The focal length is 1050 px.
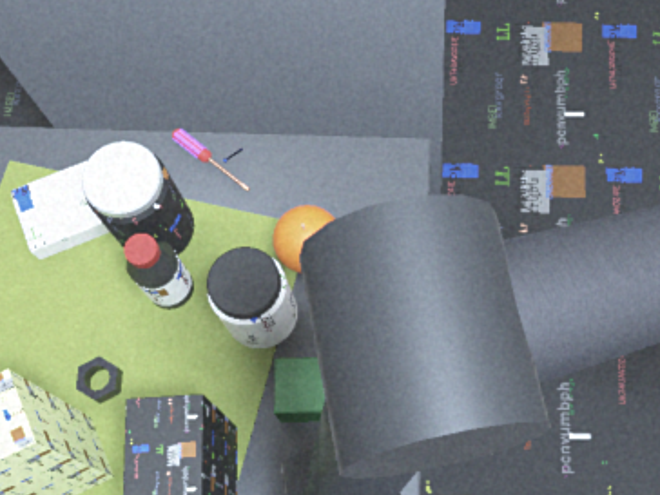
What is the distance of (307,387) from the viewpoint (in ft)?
3.308

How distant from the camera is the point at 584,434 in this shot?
1939 mm

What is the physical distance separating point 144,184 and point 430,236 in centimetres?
65.7

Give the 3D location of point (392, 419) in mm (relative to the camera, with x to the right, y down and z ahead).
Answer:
(21, 58, 354)

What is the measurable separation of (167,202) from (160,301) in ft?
0.369

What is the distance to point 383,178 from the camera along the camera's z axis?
1.130 metres

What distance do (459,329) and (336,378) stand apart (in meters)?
0.049

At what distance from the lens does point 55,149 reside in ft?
3.857

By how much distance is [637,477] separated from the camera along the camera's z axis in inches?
74.95

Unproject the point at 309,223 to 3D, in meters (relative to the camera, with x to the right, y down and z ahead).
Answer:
(-0.020, -0.023, 1.049)

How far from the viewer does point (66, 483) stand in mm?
991

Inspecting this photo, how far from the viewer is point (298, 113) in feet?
5.709

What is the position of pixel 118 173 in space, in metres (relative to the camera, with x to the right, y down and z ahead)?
(-0.193, -0.068, 0.999)

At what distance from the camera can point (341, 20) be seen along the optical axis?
4.788 feet

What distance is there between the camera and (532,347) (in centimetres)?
38.9
